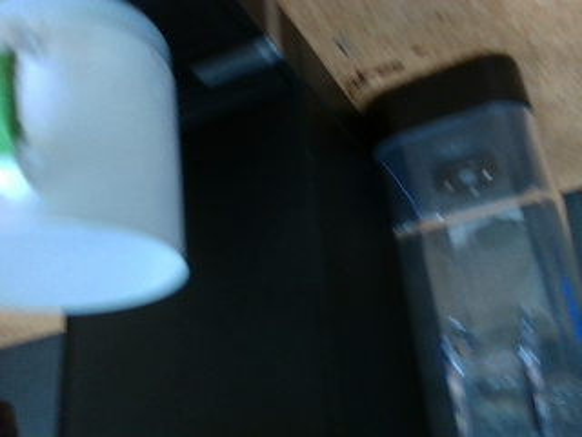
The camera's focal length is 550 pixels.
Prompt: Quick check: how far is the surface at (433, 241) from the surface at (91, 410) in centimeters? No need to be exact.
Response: 15 centimeters

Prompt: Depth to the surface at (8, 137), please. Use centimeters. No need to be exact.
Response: 11 centimeters

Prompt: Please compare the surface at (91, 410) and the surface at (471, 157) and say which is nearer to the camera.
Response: The surface at (91, 410)

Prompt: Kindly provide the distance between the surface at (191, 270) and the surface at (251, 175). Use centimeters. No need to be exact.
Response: 4 centimeters

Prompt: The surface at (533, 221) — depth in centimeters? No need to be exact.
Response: 23 centimeters

